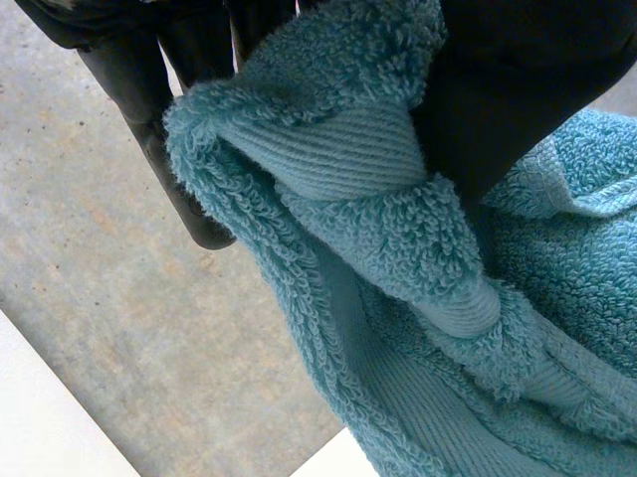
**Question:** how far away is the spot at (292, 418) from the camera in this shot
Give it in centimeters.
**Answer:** Around 73.3 centimeters

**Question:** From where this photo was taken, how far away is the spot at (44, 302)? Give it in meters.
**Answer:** Around 0.676 meters

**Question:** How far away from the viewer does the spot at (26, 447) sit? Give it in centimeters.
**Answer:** Around 53.0 centimeters

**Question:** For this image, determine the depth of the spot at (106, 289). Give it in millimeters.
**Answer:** Around 692 millimeters

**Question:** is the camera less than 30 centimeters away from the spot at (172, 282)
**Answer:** No

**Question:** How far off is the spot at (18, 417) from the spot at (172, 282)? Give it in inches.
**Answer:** Around 11.3 inches

